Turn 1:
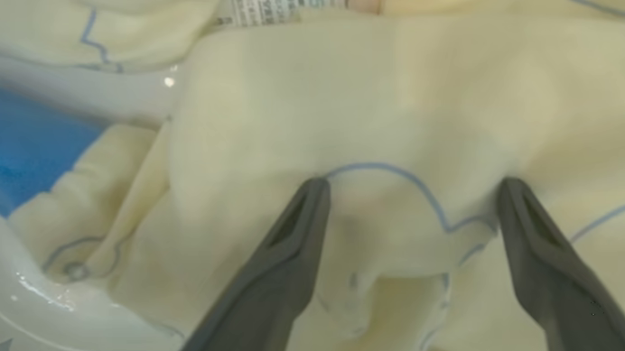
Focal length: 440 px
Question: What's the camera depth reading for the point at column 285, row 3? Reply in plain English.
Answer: It's about 129 millimeters away.

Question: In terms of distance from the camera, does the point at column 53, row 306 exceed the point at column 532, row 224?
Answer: Yes

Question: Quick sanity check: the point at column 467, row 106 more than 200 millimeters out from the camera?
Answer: No

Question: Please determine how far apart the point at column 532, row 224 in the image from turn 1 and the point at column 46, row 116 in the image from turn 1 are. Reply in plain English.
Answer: They're about 131 millimeters apart.

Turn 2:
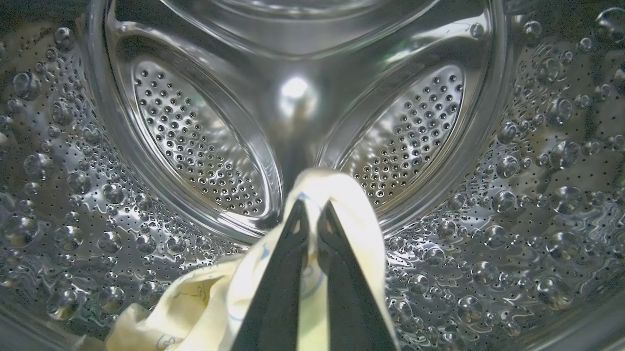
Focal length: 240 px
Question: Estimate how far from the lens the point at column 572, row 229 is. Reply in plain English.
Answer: Roughly 185 millimeters from the viewpoint.

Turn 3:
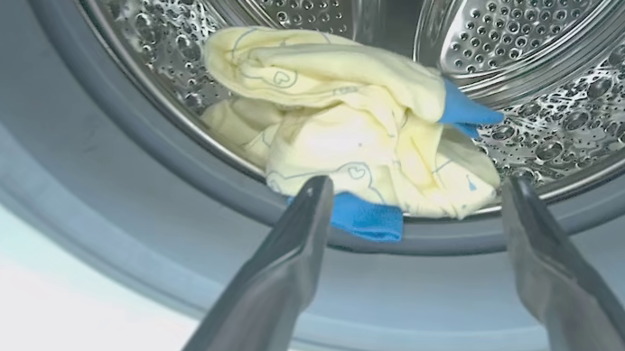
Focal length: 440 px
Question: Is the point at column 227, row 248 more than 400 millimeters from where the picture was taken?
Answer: No

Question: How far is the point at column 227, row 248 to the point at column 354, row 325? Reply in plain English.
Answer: 75 millimeters

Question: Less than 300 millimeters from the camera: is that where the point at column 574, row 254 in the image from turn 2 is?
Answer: Yes

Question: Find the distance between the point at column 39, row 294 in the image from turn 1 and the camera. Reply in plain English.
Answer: The depth is 177 millimeters.

